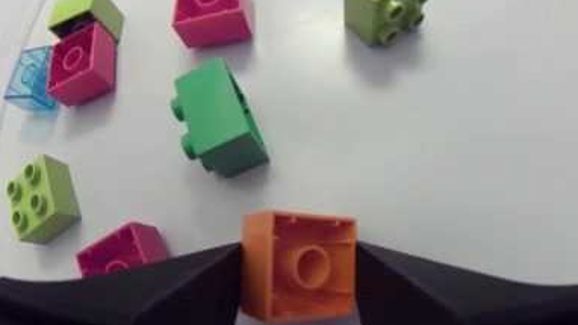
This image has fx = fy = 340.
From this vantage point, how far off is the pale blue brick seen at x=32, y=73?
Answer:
146 millimetres
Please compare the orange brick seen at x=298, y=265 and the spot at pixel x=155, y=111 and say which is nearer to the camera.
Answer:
the orange brick seen at x=298, y=265
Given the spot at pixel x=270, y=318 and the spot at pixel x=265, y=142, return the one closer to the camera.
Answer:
the spot at pixel x=270, y=318
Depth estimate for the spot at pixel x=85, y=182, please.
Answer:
145 millimetres
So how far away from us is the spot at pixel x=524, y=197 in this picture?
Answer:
114 millimetres
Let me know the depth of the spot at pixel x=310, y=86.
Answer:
140 millimetres
